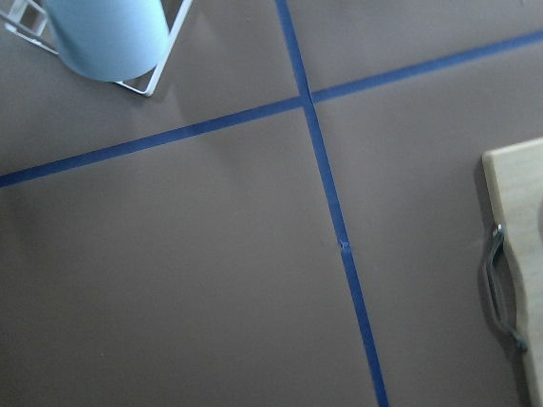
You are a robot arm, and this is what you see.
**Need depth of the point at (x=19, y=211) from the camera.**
396 mm.

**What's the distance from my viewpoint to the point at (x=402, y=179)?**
396 mm.

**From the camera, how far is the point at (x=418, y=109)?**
393 mm.

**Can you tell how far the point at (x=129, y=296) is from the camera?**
399 mm.

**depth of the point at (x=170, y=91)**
392 mm.

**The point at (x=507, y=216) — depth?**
382 mm.

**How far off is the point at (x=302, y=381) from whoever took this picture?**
403 mm.

